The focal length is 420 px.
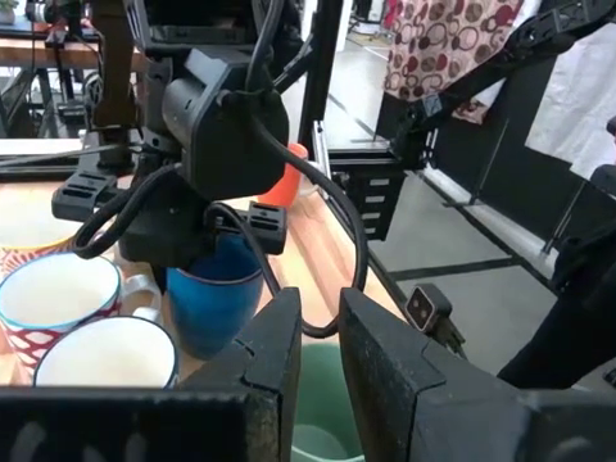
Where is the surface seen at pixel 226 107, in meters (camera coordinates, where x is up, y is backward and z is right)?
(0.062, -0.209, -0.041)

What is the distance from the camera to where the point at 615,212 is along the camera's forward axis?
210.5 centimetres

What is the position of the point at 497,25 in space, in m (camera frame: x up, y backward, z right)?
(1.144, -2.360, 1.048)

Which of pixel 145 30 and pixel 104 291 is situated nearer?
pixel 145 30

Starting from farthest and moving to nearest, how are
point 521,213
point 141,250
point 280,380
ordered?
point 521,213
point 141,250
point 280,380

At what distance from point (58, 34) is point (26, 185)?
116.5cm

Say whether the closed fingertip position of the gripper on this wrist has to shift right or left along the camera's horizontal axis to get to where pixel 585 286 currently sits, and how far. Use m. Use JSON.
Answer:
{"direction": "right", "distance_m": 0.545}

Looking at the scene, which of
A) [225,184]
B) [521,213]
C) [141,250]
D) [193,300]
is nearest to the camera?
[225,184]

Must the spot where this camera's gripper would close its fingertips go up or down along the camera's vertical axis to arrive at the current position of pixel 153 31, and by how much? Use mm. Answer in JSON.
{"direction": "up", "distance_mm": 133}

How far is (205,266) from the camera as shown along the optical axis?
346mm

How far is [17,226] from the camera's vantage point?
35.4 cm

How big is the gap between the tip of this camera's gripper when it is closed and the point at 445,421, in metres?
0.058

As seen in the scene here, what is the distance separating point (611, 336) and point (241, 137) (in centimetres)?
93.6

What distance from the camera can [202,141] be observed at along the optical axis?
0.211m

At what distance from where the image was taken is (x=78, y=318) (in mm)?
277

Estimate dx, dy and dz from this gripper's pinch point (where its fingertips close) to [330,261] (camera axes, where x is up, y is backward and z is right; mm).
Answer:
(-25, -516, 28)

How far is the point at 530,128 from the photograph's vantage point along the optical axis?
241.1cm

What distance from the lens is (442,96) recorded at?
815 millimetres

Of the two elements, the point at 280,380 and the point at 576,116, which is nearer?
the point at 280,380

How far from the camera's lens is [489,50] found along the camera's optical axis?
2.428 m

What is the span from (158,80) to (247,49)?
5.9 centimetres

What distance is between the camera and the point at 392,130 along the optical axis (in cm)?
337.1

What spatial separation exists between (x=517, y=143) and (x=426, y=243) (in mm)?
817

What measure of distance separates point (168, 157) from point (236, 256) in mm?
103

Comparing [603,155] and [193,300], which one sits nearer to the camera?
[193,300]

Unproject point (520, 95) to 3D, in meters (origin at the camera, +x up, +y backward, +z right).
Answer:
(0.770, -2.424, 1.204)

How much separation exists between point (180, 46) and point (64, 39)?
1.667 m
